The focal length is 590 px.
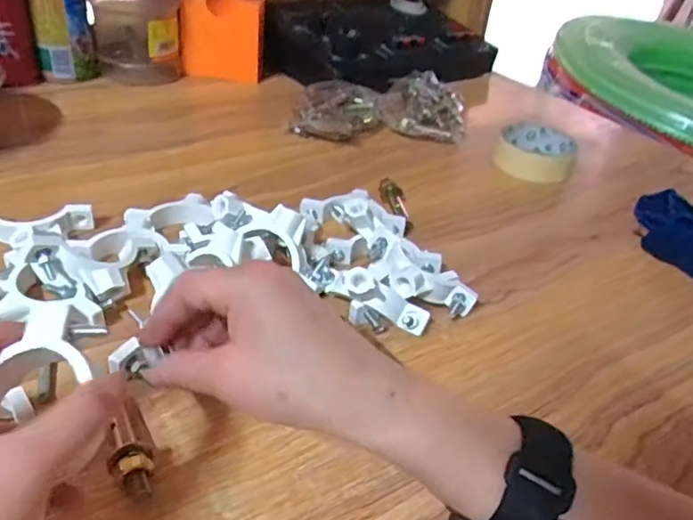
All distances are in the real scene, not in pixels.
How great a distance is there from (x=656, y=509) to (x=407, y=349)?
179 millimetres

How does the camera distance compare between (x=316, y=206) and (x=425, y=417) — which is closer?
(x=425, y=417)

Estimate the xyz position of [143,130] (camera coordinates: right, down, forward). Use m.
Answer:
(-0.220, -0.141, 0.644)

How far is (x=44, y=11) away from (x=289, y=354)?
23.58 inches

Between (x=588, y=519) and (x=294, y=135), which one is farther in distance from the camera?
(x=294, y=135)

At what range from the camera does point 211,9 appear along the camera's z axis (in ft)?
2.380

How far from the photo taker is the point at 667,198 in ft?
1.887

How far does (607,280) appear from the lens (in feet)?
1.622

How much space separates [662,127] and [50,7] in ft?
2.649

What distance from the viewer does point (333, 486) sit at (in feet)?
0.990

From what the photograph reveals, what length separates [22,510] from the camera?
188mm

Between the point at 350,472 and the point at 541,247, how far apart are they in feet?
0.978

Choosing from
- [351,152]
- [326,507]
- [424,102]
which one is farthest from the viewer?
[424,102]

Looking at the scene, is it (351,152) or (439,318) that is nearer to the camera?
(439,318)

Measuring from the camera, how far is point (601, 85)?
36.75 inches

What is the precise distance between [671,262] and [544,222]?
0.114 metres

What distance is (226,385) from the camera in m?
0.246

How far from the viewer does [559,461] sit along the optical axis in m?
0.243

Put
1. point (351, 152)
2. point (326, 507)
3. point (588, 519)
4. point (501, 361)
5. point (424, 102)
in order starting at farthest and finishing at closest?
point (424, 102) → point (351, 152) → point (501, 361) → point (326, 507) → point (588, 519)

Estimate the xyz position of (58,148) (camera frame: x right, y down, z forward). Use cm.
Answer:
(-27.9, -10.8, 57.2)

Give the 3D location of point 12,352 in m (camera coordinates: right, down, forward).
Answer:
(-0.138, 0.038, 0.244)

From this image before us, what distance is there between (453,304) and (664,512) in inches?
7.80

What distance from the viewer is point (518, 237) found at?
20.70 inches
